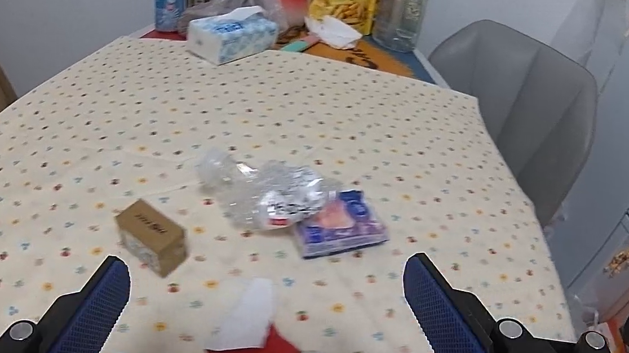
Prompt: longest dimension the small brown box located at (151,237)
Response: approximately 0.057 metres

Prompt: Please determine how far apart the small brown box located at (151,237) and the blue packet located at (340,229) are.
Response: approximately 0.136 metres

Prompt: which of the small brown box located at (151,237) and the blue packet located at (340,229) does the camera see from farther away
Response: the blue packet

